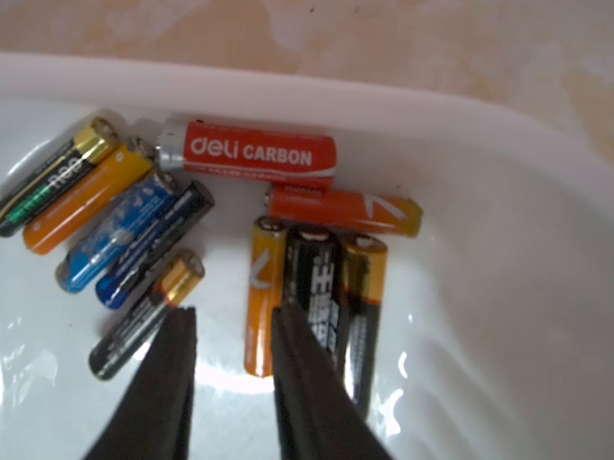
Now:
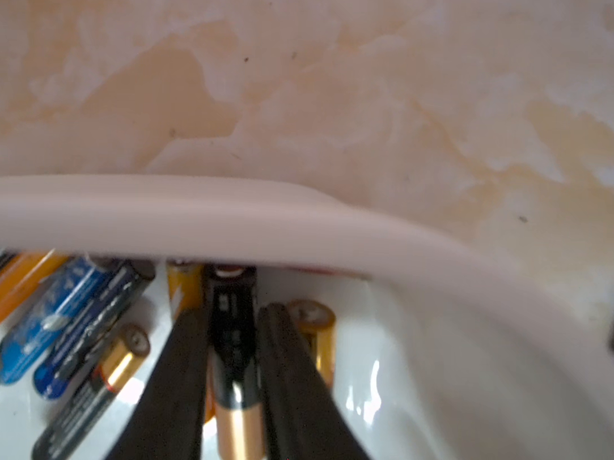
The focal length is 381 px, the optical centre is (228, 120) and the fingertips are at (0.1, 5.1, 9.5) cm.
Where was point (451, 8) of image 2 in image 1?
out of view
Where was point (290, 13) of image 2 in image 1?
out of view
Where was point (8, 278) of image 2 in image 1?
[81, 194]
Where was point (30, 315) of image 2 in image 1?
[99, 229]
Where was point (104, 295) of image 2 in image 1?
[169, 215]
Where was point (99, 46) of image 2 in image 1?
out of view
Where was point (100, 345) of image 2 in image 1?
[159, 264]
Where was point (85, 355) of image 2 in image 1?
[145, 271]
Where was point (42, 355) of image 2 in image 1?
[106, 268]
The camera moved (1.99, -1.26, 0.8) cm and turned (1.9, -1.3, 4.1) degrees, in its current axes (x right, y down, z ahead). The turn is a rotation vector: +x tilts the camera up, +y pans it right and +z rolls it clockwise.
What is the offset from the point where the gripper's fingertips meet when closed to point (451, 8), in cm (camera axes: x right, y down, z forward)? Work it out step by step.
Match in image 1: out of view, so can't triangulate
Estimated depth ≈ 10.0 cm
Right of the camera ≈ 5.8 cm
Down from the camera ≈ -2.7 cm
From the fingertips = (right, down, depth) - fingertips = (5.8, -2.7, 10.0) - (0.1, 5.1, 9.5) = (5.7, -7.8, 0.5) cm
Between the fingers? no
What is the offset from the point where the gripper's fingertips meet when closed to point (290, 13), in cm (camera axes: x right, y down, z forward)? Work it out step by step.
Match in image 1: out of view, so can't triangulate
Estimated depth ≈ 10.2 cm
Right of the camera ≈ 1.7 cm
Down from the camera ≈ -2.7 cm
From the fingertips = (right, down, depth) - fingertips = (1.7, -2.7, 10.2) - (0.1, 5.1, 9.5) = (1.6, -7.8, 0.7) cm
Between the fingers? no
